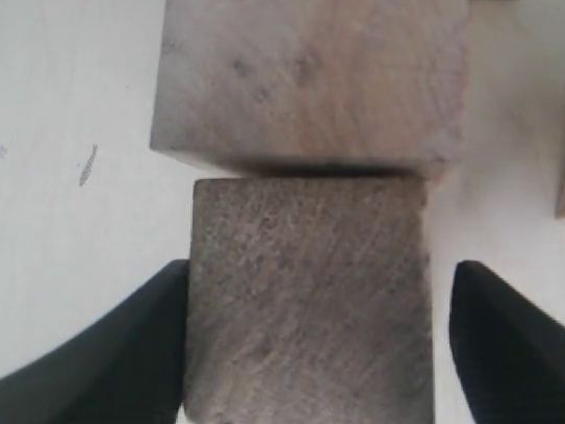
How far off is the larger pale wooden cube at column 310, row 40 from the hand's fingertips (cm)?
around 5.9 cm
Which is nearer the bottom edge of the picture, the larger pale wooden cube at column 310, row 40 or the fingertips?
the fingertips
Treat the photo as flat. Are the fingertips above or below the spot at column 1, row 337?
above
